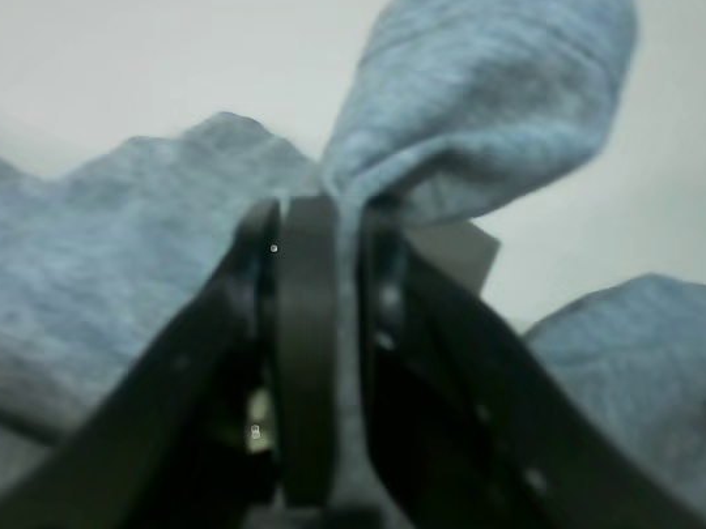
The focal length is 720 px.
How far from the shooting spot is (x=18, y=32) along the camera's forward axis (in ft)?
0.71

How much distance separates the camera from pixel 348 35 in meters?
0.22

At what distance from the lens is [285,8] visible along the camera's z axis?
0.22 meters

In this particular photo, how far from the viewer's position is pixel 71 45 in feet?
0.70

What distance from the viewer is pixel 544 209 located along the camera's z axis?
208 millimetres

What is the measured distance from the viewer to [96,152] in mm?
209

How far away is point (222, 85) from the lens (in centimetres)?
21.4

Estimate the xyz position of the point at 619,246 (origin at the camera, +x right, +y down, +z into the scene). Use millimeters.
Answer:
(78, -5, 207)

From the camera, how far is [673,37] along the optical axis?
220 mm

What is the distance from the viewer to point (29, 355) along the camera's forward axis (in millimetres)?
170
